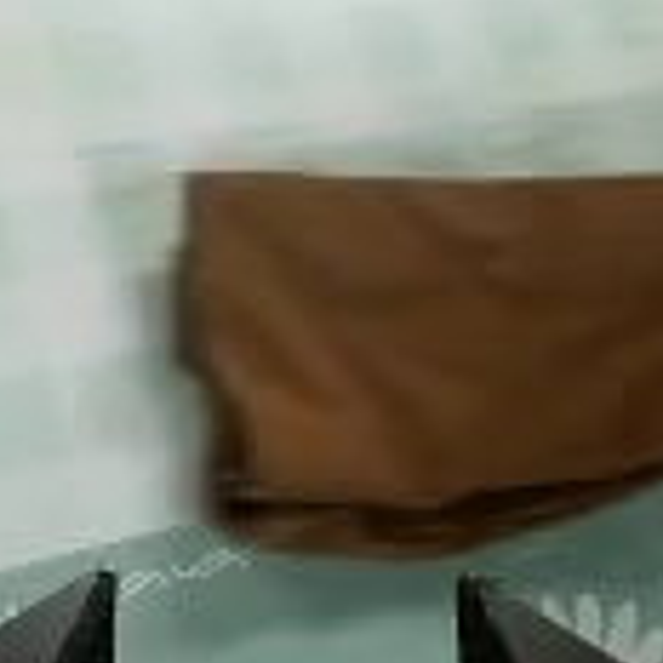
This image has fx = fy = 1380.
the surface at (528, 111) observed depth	71.4 centimetres
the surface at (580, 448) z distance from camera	61.2 centimetres
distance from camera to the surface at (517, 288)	63.8 centimetres
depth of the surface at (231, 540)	57.2 centimetres
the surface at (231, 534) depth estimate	57.2 centimetres
